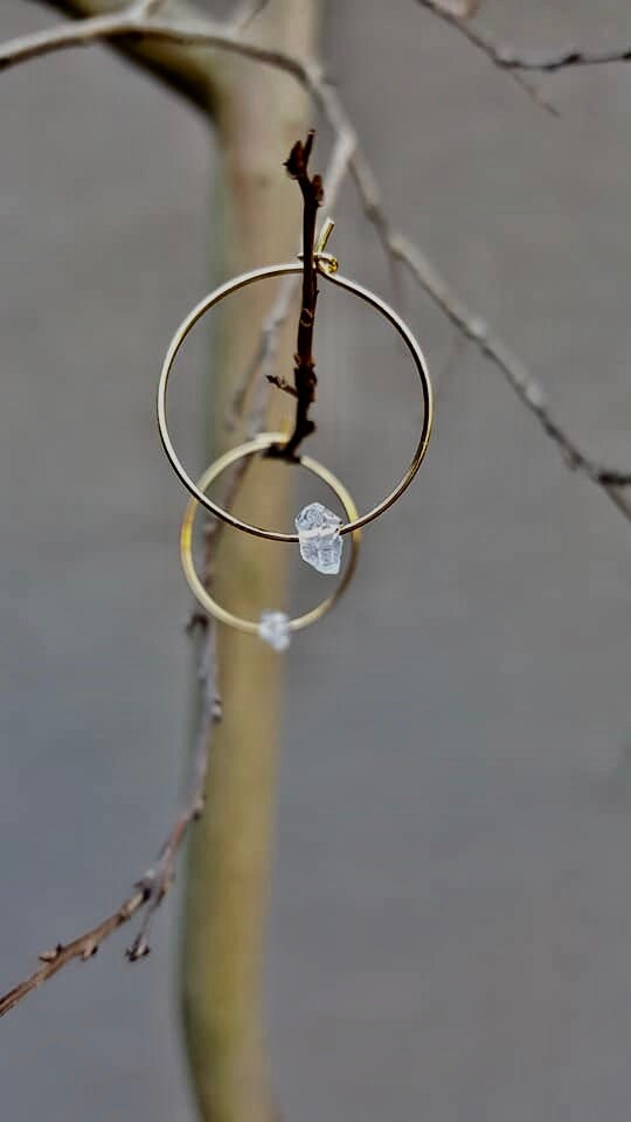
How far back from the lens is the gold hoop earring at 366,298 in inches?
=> 6.8 in, roughly.
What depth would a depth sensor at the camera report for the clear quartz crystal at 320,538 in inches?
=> It's 6.8 in away.
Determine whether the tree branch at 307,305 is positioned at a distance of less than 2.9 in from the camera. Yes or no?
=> no
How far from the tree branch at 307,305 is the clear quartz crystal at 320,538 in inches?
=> Somewhere around 1.1 in.
